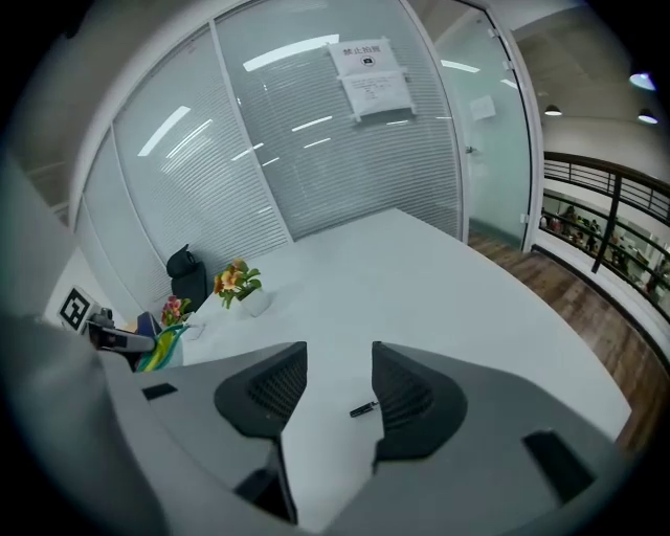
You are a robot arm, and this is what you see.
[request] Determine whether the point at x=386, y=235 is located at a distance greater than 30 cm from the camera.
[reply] yes
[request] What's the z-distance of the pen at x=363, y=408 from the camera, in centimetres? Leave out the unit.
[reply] 14.9
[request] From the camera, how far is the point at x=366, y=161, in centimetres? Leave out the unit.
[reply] 71.2
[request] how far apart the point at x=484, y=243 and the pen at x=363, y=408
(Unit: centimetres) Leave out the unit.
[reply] 197.7
